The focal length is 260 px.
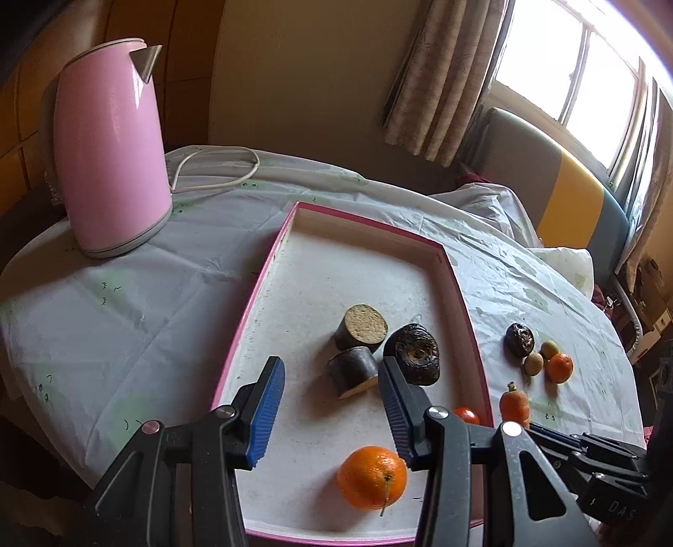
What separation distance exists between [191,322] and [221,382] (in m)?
0.079

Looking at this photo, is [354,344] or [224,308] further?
[224,308]

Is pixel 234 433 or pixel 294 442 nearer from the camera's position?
pixel 234 433

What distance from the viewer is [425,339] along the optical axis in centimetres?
18.9

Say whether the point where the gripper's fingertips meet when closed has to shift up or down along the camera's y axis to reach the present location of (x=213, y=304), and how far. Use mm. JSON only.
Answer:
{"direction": "up", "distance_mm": 25}

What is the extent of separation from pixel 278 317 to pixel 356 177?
11.83 inches

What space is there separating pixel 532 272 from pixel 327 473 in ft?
1.659

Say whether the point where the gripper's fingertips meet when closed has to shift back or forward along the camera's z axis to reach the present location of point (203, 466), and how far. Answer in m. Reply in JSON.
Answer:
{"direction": "back", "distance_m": 0.080}

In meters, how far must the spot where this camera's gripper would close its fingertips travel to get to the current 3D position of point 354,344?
0.053

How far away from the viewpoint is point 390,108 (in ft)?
2.971

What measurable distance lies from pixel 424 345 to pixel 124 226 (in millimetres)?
313

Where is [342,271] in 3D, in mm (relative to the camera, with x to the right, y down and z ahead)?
(11, -22, 261)

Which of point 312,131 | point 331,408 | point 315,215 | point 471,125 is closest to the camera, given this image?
point 331,408

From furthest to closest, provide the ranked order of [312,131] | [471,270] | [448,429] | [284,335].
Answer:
1. [312,131]
2. [471,270]
3. [284,335]
4. [448,429]

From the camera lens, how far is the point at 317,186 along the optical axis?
1.263 feet

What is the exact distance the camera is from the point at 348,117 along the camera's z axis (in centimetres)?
104.2

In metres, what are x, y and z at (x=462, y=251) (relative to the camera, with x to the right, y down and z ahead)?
(0.204, -0.066, 0.364)

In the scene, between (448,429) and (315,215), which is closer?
(448,429)

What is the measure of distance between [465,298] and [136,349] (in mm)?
349

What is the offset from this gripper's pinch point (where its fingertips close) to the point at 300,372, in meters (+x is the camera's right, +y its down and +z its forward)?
(-0.022, 0.022, 0.048)

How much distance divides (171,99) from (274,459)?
1.507m

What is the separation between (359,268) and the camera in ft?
0.892

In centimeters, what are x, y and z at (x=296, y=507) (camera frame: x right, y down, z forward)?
(-2.0, 12.7, 11.4)

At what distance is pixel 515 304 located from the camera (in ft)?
1.028

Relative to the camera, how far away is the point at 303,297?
22.7 cm

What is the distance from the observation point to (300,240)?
0.278 m

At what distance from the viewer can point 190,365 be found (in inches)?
6.42
